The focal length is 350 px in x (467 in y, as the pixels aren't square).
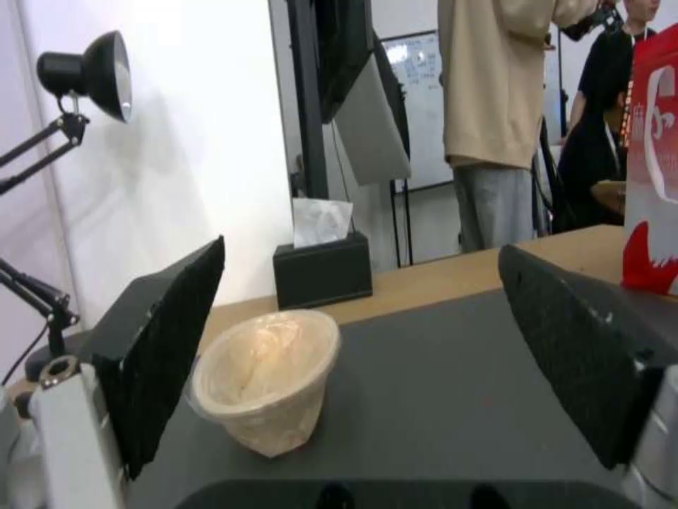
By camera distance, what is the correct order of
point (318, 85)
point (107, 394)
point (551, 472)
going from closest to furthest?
point (107, 394)
point (551, 472)
point (318, 85)

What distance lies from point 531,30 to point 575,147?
3.770ft

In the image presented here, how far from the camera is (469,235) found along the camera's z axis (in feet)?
4.739

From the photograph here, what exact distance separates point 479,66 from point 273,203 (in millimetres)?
888

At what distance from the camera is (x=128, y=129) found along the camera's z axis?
793mm

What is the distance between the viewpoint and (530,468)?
292 millimetres

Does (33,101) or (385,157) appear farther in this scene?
(385,157)

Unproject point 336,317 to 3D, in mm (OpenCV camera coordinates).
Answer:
(-3, 88, 647)

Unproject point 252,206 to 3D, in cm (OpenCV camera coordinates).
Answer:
(-21.0, -9.1, 84.2)

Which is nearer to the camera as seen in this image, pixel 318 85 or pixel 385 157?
pixel 318 85

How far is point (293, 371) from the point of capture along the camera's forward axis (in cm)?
41.4

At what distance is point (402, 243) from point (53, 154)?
8.536ft

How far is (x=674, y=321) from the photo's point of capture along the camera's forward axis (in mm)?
446

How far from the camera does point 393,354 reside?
491 millimetres

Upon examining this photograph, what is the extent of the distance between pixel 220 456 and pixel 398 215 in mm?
2712

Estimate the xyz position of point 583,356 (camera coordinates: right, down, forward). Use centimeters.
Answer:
(6.2, 1.9, 8.6)

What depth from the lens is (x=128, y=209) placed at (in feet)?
2.667

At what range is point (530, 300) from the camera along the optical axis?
10.6 centimetres

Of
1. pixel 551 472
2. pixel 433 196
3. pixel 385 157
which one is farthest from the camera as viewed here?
pixel 433 196

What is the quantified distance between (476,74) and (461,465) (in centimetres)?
121.0

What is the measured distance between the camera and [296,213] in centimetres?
73.7

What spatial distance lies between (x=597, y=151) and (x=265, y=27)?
76.61 inches

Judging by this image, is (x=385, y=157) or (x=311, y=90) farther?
(x=385, y=157)
